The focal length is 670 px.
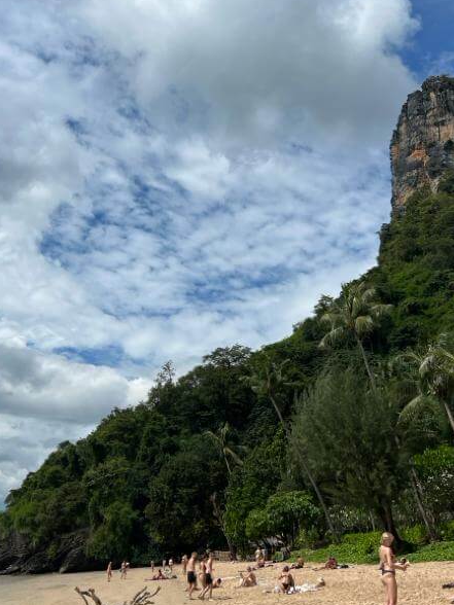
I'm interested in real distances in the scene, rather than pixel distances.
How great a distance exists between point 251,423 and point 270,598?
47719mm

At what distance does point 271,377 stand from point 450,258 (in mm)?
32789

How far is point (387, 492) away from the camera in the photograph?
104 ft

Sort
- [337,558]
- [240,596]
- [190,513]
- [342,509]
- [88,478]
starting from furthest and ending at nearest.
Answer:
[88,478], [190,513], [342,509], [337,558], [240,596]

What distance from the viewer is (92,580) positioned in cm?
4712

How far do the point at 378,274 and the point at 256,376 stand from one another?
31.3 meters

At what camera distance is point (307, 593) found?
20.7m

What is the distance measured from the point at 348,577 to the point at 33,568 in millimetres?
52257

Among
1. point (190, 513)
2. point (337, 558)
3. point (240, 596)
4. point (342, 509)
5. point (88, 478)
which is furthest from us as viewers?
point (88, 478)

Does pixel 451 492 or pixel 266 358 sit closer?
pixel 451 492

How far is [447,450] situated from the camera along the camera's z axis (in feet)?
126

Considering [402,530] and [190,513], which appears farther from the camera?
[190,513]

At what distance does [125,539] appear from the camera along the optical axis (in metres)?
59.9

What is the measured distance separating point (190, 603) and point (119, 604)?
4.20 m

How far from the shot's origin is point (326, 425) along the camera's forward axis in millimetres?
32728

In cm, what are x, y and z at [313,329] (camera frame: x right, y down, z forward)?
(962, 305, 7497)

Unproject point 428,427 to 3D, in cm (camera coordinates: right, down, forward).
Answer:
(1277, 793, 4282)

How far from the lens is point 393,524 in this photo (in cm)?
3349

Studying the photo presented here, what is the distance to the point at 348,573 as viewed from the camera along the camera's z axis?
2550cm

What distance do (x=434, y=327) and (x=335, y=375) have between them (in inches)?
1067

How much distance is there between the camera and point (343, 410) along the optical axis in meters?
32.3

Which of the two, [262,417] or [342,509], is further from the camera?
[262,417]

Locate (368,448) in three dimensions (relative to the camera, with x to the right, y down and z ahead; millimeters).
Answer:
(6633, 6859, 31827)
